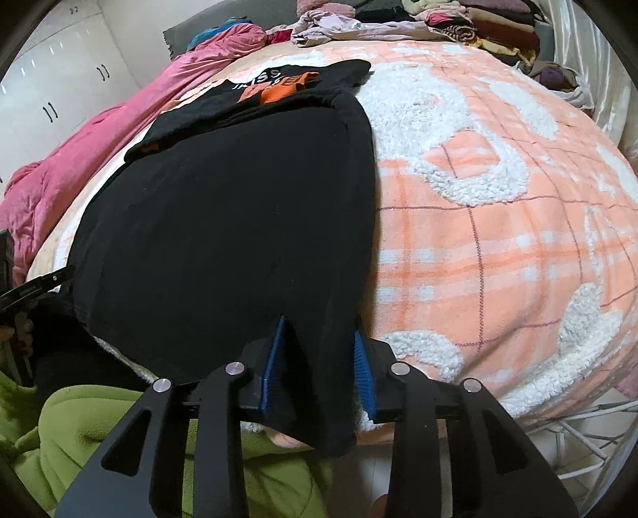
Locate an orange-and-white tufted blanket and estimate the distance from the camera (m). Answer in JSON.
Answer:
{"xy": [498, 223], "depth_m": 0.106}

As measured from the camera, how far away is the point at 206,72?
0.784 m

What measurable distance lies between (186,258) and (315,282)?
0.288 ft

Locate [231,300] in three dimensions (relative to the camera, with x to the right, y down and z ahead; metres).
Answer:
(-0.045, 0.020, 0.122)

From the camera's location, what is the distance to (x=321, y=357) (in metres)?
0.102

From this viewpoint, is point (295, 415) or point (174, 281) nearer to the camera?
point (295, 415)

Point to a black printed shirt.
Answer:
(275, 80)

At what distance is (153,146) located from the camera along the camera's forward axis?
0.277m

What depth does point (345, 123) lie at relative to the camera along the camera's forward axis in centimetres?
16.7

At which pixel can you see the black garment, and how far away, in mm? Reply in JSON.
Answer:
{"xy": [239, 223], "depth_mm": 143}

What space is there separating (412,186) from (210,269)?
0.422 feet

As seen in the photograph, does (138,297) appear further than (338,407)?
Yes

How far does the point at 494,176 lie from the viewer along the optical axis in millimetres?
120

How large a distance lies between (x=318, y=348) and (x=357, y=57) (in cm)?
53.4

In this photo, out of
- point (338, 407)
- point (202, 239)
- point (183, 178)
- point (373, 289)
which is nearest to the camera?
point (338, 407)

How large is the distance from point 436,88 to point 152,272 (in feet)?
1.068

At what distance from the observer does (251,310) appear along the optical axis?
118 mm

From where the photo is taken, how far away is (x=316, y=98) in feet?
0.663

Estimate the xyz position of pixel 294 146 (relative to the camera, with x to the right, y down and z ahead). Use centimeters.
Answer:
(-1.7, -8.7, 17.1)

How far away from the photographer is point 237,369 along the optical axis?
0.240ft
